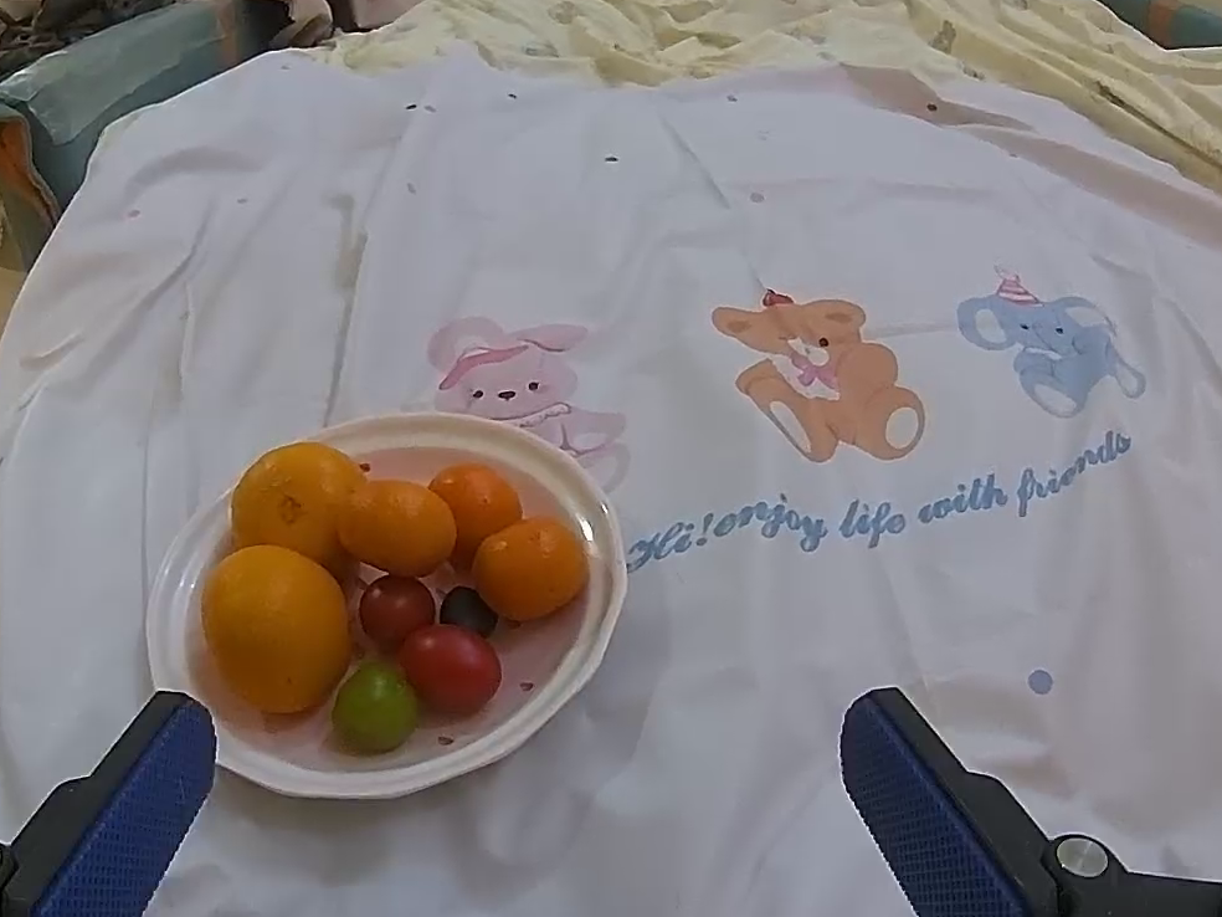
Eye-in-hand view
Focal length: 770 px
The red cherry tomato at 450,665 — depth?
Approx. 26.6 cm

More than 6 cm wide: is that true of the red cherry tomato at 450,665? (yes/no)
No

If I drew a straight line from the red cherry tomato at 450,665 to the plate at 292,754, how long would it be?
Approx. 6.8 cm

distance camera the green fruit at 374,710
Approx. 25.7 cm

